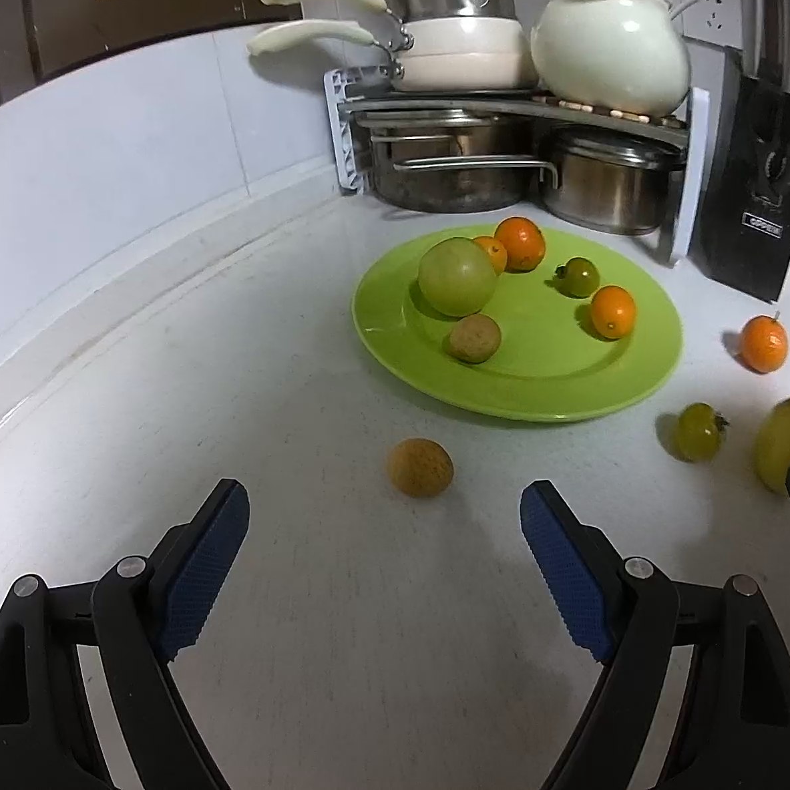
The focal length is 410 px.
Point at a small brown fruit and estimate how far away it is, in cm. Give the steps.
Location: (419, 467)
Edge pixels: (386, 468), (453, 468)
Size in pixels = 453 − 386 = 67 px
True size ≈ 2.9 cm
Distance from the camera = focal length × true size / size in pixels = 410 × 2.9 / 67 = 17.7 cm
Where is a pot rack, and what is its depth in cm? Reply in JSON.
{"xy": [520, 108], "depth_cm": 29.5}
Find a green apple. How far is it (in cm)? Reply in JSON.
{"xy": [455, 275], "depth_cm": 23.9}
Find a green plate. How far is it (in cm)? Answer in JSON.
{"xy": [521, 384], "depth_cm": 20.5}
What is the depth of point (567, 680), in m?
0.11
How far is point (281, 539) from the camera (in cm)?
16.9
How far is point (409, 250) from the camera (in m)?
0.32
